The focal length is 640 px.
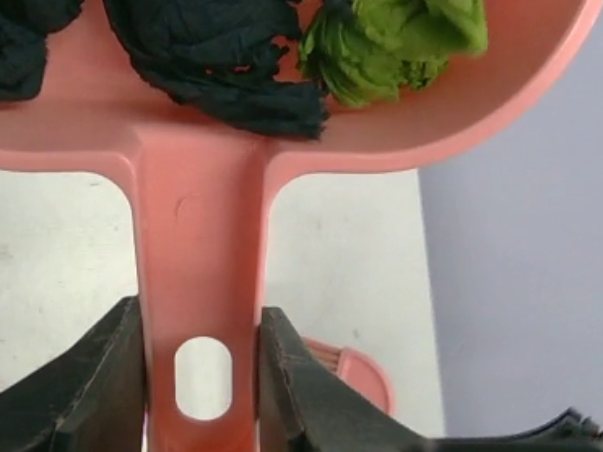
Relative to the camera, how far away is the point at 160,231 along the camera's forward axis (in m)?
0.125

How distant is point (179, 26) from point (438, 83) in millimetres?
55

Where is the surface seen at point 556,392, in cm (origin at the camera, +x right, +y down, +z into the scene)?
(32.8, 21.6, 86.2)

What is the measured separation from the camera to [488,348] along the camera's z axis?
917mm

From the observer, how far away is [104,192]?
534 millimetres

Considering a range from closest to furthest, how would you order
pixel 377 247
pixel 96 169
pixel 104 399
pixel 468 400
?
1. pixel 104 399
2. pixel 96 169
3. pixel 377 247
4. pixel 468 400

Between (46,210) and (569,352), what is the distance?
67.3 centimetres

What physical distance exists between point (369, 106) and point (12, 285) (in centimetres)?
40.5

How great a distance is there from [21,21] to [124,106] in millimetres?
26

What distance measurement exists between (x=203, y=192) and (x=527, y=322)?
0.833 m

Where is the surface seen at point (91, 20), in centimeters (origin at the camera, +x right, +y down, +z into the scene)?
(-4.4, -4.3, 13.0)

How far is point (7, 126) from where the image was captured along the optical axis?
0.120m

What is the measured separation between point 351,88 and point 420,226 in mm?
802

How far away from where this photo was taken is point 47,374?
0.093 m

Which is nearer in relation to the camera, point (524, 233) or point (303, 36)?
point (303, 36)

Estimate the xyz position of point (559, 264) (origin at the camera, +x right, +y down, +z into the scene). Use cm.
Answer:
(32.7, 4.9, 85.6)

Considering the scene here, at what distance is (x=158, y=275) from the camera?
12.7cm

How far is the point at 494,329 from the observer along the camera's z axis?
2.990 ft

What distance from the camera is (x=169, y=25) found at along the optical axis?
0.119 meters

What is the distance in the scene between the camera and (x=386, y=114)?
5.34 inches

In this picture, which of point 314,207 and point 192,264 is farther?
point 314,207

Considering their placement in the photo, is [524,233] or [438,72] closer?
[438,72]

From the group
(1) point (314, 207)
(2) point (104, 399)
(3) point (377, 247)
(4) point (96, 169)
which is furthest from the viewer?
(3) point (377, 247)
